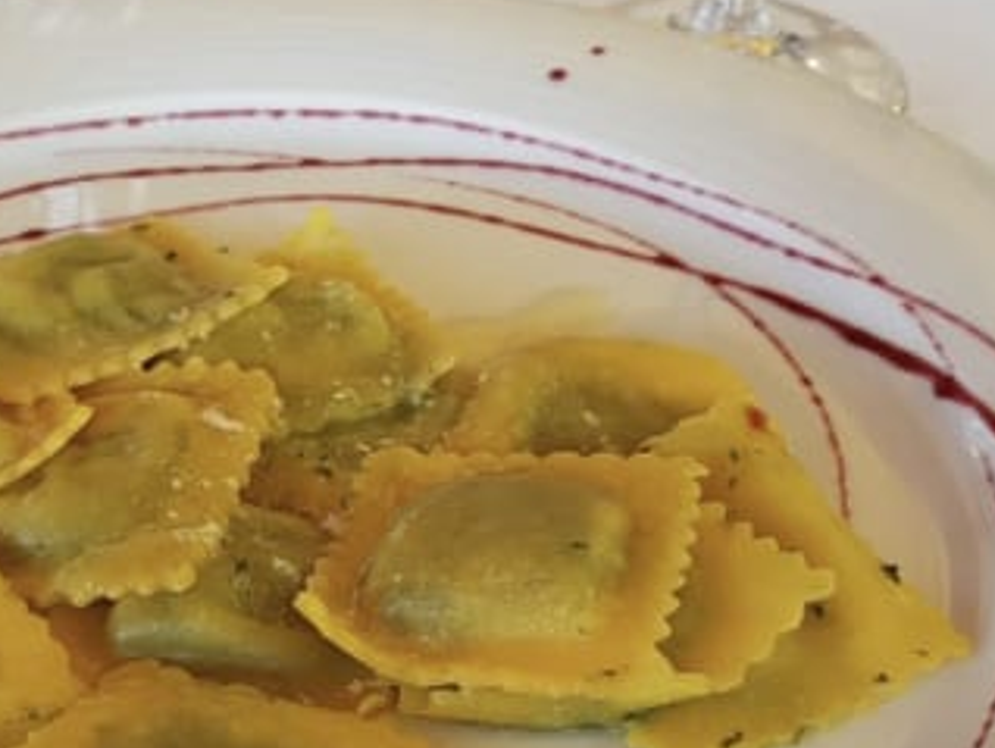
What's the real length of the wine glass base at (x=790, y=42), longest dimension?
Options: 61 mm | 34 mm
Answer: 61 mm
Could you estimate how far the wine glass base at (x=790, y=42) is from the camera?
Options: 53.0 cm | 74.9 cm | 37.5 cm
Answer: 53.0 cm
